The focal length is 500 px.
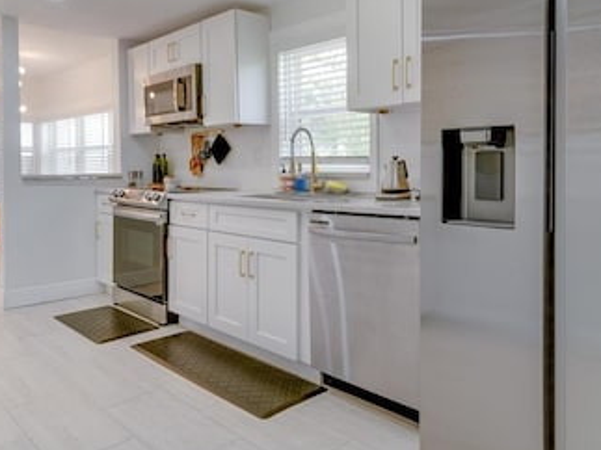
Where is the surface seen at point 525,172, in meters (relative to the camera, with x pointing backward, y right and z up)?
(-1.55, 0.67, 0.17)

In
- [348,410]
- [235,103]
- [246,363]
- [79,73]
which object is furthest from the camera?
[79,73]

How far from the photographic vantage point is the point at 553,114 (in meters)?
1.50

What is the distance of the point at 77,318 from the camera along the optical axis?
3652 mm

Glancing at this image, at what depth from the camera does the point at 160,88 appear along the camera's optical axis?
13.0 feet

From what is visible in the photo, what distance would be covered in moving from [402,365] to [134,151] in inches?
132

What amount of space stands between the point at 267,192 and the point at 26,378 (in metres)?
1.86

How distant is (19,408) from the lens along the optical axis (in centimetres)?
233

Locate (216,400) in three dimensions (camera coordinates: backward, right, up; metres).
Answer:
(-2.46, -0.41, -0.83)

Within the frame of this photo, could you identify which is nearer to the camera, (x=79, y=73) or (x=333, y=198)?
(x=333, y=198)

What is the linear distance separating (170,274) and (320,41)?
6.21 ft

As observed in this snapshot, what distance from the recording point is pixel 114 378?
2.66 metres

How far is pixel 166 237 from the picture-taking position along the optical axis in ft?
11.4

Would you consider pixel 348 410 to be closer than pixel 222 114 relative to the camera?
Yes

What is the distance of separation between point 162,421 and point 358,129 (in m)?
1.99

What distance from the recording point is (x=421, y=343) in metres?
1.84

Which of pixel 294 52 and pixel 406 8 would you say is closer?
pixel 406 8

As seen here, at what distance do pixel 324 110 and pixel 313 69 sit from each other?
1.01 feet

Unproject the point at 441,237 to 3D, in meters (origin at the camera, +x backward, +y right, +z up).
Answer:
(-1.75, 0.48, -0.03)

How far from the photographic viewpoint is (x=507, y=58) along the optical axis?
1.56 metres

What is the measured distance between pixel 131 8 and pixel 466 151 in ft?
9.45

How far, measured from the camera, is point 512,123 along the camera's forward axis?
1563 mm

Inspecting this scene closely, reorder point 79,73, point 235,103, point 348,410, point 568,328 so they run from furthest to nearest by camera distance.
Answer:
1. point 79,73
2. point 235,103
3. point 348,410
4. point 568,328
